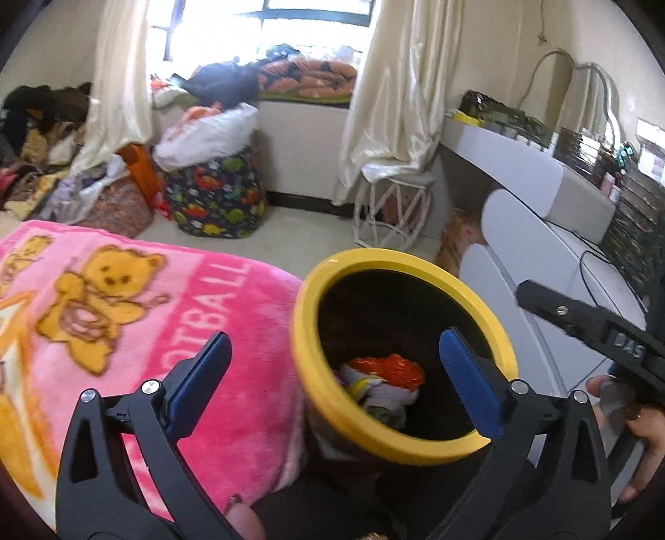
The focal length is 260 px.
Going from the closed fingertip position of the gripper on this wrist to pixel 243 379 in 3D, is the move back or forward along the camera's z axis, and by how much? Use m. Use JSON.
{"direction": "forward", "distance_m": 0.086}

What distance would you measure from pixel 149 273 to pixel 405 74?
116.9 cm

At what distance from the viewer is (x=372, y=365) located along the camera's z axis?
1.348 ft

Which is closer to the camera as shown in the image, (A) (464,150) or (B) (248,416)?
(B) (248,416)

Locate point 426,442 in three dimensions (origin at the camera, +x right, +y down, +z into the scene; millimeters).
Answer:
(71, 135, 149)

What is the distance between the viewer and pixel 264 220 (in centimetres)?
139.2

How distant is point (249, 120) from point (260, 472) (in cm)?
120.2

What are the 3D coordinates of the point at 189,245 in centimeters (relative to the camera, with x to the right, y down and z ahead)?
(-70.8, -9.2, 112.8)

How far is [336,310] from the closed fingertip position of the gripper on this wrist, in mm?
186

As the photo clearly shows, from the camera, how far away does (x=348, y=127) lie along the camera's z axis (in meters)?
1.072

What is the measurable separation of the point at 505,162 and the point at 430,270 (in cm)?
53.3

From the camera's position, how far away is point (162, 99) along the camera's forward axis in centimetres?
107.2

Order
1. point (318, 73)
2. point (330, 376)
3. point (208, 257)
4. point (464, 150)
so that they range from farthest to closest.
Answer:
point (318, 73) → point (464, 150) → point (208, 257) → point (330, 376)

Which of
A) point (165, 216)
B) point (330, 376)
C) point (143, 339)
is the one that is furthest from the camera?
point (165, 216)

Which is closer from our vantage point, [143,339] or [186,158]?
[143,339]

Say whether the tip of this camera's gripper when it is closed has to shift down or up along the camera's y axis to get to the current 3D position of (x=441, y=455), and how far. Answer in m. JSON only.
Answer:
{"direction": "down", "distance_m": 0.108}

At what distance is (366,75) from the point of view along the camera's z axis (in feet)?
2.999

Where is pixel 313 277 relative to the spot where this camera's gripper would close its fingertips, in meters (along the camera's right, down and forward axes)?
(-0.019, -0.022, 0.128)

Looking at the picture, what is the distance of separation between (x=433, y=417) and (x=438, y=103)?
1223mm

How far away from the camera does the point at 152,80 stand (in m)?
1.120

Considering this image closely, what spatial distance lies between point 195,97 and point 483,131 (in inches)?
58.67

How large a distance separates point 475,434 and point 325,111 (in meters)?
1.381

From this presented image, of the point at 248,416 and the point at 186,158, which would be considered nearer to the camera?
the point at 248,416

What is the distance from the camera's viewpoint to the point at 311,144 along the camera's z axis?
1.279 metres

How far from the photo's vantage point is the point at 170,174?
3.041ft

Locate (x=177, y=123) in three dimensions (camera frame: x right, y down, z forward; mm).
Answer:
(-981, -888, 1217)

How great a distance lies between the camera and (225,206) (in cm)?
106.6
